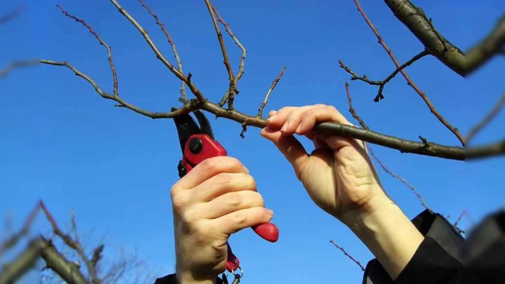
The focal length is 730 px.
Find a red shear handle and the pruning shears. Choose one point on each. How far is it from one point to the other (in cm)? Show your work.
Red shear handle: pixel (212, 150), depth ≈ 84.0 cm
Pruning shears: pixel (202, 151), depth ≈ 84.6 cm
Offset in the image plane ≈ 1.2 cm
Depth offset = 84.6 - 84.0 = 0.6 cm
Total distance = √(offset in the image plane² + depth offset²) = √(1.2² + 0.6²) = 1.3 cm
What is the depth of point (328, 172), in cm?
82.9
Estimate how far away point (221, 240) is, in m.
0.765
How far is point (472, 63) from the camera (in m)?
0.359
